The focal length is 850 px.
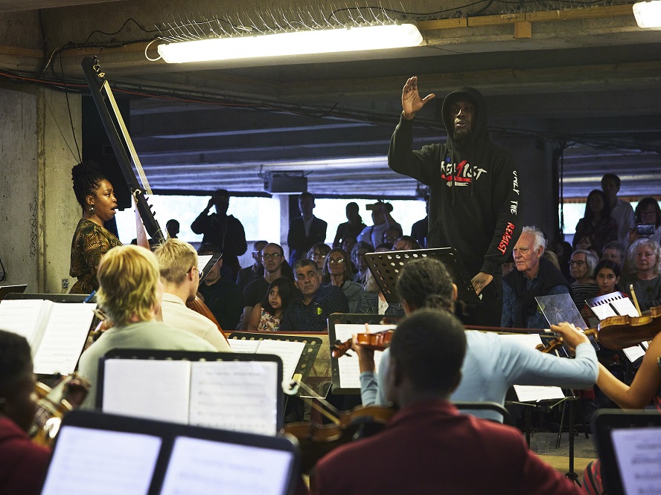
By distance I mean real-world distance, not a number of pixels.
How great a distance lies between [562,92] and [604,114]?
44.4 inches

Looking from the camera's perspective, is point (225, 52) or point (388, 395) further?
point (225, 52)

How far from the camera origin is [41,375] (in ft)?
14.3

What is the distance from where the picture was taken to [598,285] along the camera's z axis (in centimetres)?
694

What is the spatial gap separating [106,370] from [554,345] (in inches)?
73.2

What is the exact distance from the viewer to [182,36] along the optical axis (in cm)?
629

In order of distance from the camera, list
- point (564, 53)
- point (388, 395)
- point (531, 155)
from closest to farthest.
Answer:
1. point (388, 395)
2. point (564, 53)
3. point (531, 155)

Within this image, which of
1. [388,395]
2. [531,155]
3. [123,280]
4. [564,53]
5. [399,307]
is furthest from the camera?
[531,155]

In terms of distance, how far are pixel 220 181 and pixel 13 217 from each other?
13.2 meters

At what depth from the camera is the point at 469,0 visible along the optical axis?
5636 mm

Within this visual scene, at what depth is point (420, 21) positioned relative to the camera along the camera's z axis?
5732 mm

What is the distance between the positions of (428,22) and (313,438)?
4.07 m

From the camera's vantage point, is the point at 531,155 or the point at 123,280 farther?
the point at 531,155

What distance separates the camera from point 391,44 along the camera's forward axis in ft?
17.9

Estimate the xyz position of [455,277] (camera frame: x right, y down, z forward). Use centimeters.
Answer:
(65, 16, 441)

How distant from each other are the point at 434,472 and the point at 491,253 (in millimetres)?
3348

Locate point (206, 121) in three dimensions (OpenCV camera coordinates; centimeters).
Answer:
(-167, -170, 1145)

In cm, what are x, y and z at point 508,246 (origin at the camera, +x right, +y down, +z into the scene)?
(105, -1, 503)

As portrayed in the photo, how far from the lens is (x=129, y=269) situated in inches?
123

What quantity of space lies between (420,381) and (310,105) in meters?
7.29

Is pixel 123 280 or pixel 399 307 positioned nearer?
pixel 123 280

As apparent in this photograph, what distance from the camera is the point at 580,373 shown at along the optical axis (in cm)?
292

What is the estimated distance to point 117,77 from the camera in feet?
24.1
